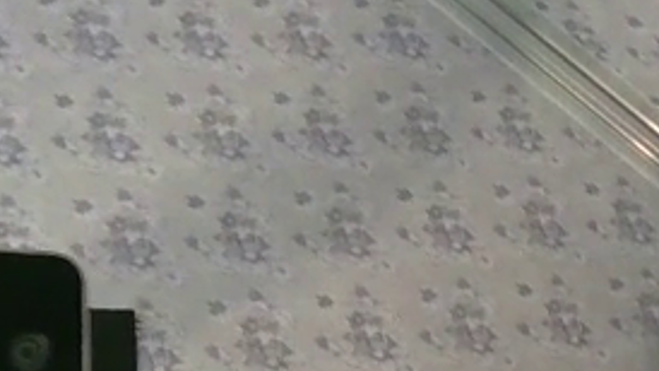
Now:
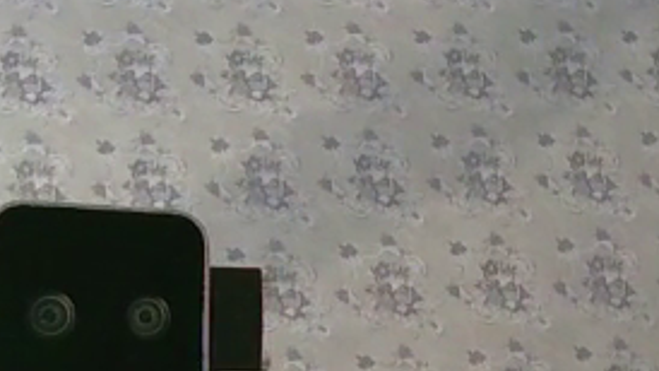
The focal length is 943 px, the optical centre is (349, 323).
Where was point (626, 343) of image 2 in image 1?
out of view
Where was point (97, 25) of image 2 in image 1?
out of view
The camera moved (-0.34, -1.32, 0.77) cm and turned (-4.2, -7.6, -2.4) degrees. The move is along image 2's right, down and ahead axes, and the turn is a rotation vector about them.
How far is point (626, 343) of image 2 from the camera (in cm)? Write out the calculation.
Match in image 1: out of view, so can't triangulate
Depth: about 75.2 cm
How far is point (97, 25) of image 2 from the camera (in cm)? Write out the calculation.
Match in image 1: out of view, so can't triangulate
Depth: about 73.3 cm
